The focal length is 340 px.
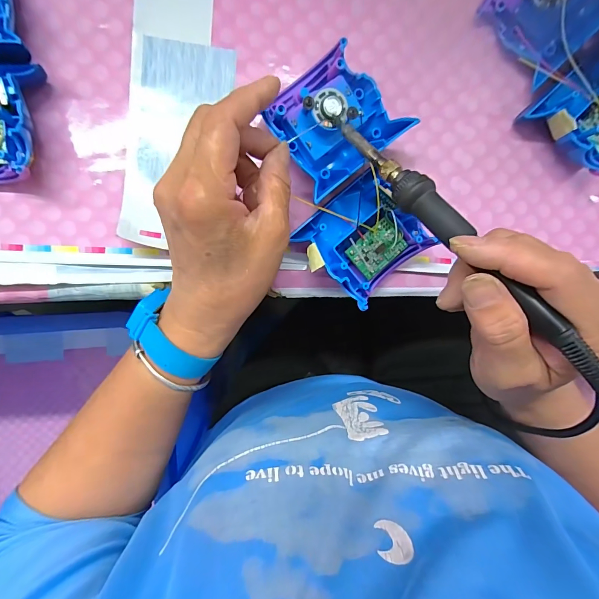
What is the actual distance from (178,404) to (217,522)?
0.093 meters

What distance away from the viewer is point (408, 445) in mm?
245

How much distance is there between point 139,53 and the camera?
26.0 centimetres

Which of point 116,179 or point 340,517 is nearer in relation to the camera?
point 340,517

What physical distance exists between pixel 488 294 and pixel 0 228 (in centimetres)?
33.3

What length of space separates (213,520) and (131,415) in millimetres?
89

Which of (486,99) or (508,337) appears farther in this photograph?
(486,99)

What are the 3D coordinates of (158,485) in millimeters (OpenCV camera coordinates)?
(-114, 151, 279)

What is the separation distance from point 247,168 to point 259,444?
0.188 metres

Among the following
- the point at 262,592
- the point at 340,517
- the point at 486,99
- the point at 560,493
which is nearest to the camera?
the point at 262,592

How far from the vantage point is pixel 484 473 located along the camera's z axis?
22.0 centimetres

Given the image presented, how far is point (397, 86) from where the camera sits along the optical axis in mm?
286

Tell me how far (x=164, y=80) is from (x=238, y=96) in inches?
4.94

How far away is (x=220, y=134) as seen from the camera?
0.574 feet

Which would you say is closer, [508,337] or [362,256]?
[508,337]

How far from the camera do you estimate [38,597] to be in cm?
17.7

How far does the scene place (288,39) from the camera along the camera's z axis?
273 mm

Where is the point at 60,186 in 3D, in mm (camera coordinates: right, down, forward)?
(-182, -86, 262)

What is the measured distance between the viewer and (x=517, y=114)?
292 mm

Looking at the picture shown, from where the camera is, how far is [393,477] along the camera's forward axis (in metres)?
0.220

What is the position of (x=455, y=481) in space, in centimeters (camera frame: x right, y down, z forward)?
(9.9, 11.5, 21.8)

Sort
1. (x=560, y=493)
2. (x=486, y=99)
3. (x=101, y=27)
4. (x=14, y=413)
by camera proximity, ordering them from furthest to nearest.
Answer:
(x=14, y=413), (x=486, y=99), (x=101, y=27), (x=560, y=493)

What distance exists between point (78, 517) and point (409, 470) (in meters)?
0.228
